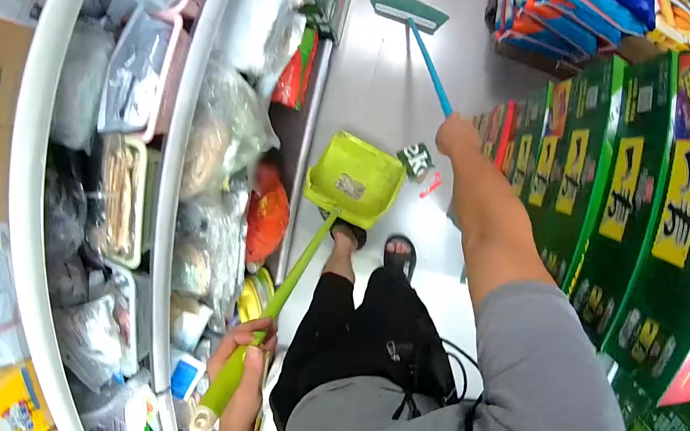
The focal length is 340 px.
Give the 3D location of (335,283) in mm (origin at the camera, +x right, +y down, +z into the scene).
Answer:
(-26, 189, 920)

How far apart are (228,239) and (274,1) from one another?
0.53 meters

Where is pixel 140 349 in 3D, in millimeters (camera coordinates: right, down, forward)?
(-344, 225, 451)

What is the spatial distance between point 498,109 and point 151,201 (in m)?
0.92

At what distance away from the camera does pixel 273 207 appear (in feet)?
3.15

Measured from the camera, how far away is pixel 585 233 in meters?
0.39

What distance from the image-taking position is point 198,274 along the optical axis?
2.217 ft

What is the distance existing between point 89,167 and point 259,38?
0.39 m

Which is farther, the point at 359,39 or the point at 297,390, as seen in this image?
the point at 359,39

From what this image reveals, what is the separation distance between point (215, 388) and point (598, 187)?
0.55m

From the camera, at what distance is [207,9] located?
41.5 centimetres

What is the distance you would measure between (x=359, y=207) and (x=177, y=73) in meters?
0.77

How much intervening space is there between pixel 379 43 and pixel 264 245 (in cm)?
85.4

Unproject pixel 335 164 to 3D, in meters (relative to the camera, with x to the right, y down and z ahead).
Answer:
(-0.032, -0.170, 1.100)

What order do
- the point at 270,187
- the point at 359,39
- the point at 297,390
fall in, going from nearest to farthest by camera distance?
the point at 297,390
the point at 270,187
the point at 359,39

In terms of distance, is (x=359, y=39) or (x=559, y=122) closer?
(x=559, y=122)

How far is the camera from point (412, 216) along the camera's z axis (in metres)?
1.27

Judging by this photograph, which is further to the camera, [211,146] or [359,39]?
[359,39]

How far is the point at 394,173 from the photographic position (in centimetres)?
111.5

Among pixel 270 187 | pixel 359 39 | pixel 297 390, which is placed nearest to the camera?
pixel 297 390

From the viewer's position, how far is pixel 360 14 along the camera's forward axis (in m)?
1.16

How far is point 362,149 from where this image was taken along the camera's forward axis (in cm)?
108.8

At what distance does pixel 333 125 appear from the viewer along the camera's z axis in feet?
4.01
